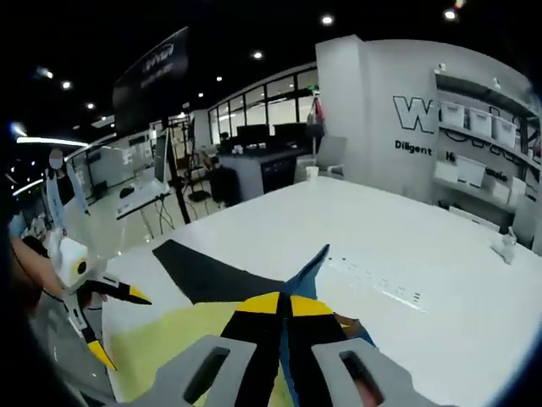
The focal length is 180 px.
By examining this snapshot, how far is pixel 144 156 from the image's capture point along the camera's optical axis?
418.4 centimetres

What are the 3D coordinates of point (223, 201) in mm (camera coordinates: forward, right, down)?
(2771, -917, -176)

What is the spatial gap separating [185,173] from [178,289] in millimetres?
4188

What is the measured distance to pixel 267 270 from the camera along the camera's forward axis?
39.3 cm

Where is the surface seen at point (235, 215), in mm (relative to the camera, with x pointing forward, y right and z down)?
(659, -170, 13)

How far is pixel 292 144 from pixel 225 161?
1.12 m

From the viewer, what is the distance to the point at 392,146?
6.488 ft

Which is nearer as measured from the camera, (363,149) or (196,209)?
(363,149)

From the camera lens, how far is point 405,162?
192.1 cm

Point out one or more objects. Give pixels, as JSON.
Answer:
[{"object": "blue cuff", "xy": [306, 270]}]

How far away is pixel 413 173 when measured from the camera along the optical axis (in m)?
1.88

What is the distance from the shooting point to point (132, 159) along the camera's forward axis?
394.4 centimetres

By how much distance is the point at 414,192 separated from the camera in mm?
1937

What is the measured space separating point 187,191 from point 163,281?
357.9cm

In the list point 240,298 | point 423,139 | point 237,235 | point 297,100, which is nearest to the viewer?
point 240,298

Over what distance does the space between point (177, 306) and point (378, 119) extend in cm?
272.3

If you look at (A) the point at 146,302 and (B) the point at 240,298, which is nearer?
(A) the point at 146,302

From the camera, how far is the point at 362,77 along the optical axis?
1.68 m
